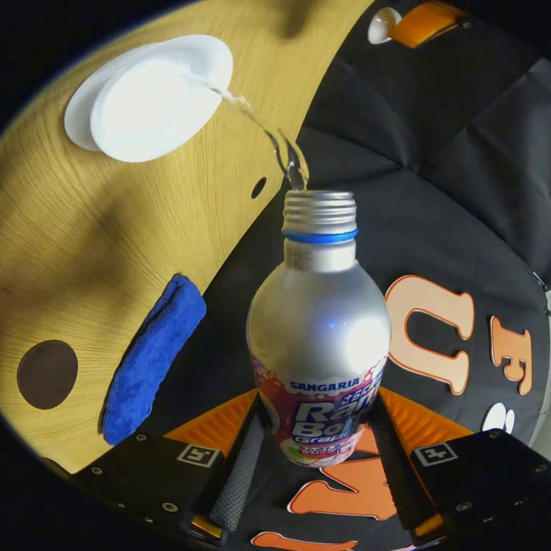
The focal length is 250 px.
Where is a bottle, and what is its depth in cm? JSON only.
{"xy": [317, 330], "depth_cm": 8.4}
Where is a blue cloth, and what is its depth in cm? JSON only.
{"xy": [178, 311], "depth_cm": 36.4}
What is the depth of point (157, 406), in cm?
35.1
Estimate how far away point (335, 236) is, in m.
0.082
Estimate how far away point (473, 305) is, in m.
0.611
